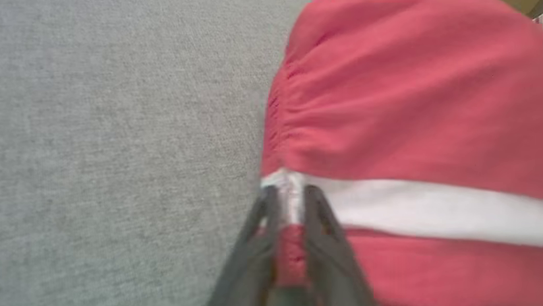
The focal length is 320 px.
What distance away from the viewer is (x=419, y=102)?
10.4cm

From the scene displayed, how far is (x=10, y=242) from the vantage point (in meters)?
0.091

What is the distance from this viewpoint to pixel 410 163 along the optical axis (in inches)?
4.10

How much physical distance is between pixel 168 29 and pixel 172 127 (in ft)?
0.246

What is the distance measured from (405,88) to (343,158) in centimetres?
3.1

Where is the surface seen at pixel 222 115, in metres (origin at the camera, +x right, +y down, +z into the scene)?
(-0.021, -0.017, 0.145)

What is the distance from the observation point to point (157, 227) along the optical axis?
0.104 metres

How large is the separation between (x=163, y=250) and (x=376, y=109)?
82 mm

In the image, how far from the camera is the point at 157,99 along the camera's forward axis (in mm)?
141

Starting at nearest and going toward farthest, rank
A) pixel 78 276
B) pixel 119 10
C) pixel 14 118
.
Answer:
pixel 78 276 < pixel 14 118 < pixel 119 10

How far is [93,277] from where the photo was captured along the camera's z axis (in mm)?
90

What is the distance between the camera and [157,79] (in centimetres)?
14.9

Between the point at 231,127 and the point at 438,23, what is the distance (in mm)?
88

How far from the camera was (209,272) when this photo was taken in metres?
0.099

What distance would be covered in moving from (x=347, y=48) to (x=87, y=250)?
0.347ft

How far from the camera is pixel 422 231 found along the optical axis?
0.098 m

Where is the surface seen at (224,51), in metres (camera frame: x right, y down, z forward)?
(-0.025, -0.055, 0.178)

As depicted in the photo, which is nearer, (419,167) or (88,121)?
(419,167)

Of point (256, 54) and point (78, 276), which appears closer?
point (78, 276)

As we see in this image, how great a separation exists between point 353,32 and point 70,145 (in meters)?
0.108

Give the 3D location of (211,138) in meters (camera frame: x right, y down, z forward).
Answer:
(-0.024, -0.006, 0.134)

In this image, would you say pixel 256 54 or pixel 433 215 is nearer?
pixel 433 215

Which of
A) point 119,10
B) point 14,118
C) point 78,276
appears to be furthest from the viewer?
point 119,10
